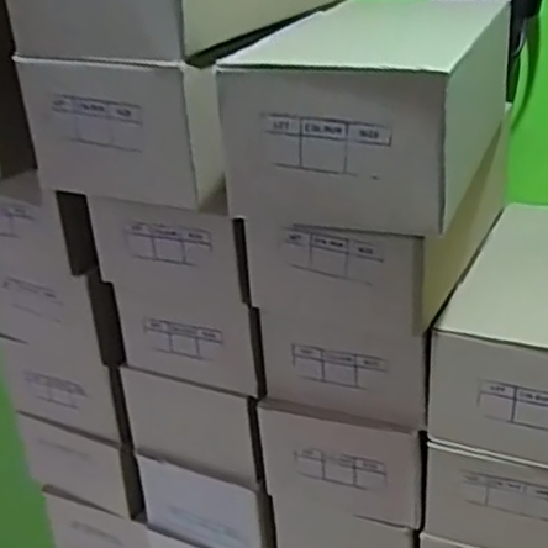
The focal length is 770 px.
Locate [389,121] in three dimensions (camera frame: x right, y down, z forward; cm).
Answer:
(6.5, -8.5, 43.1)

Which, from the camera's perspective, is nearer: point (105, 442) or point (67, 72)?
point (67, 72)

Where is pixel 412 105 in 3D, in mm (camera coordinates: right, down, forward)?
(76, -92, 421)

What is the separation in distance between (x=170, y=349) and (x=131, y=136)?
22.5 cm

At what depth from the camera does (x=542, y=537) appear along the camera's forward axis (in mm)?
583

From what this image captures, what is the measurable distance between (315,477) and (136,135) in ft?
1.068

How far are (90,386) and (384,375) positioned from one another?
31.6 centimetres

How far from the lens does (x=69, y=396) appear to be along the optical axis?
773mm

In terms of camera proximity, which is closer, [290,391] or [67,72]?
[67,72]

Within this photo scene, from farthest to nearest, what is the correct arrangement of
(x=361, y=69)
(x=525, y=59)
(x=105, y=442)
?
1. (x=105, y=442)
2. (x=525, y=59)
3. (x=361, y=69)

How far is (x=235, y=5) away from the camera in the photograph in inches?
21.19

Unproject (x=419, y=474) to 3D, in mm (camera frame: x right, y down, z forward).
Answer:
(117, 162, 612)

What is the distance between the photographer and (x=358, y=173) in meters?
0.451

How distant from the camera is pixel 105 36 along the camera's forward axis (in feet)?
1.637

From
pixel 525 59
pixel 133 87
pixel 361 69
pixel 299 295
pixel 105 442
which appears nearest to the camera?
pixel 361 69

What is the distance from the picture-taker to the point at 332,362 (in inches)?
23.97

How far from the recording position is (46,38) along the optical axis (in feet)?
1.706

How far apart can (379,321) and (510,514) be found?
18.7 cm

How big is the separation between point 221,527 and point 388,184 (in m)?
0.458

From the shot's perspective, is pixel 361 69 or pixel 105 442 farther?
pixel 105 442

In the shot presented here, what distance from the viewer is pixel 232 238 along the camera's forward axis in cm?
57.4

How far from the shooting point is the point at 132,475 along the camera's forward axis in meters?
0.787

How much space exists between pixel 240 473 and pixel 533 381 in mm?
291
